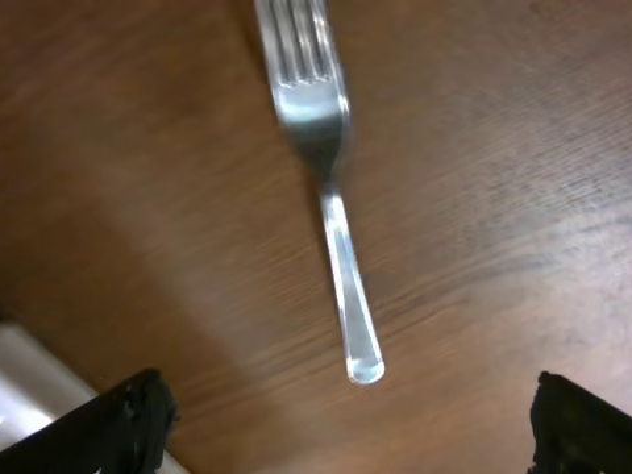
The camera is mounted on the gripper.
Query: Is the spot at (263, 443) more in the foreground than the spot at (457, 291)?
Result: nope
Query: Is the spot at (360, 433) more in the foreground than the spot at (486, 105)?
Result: nope
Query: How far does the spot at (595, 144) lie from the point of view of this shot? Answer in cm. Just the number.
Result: 17.2
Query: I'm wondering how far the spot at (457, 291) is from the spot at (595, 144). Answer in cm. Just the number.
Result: 8.9
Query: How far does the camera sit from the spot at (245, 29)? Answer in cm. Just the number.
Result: 15.7
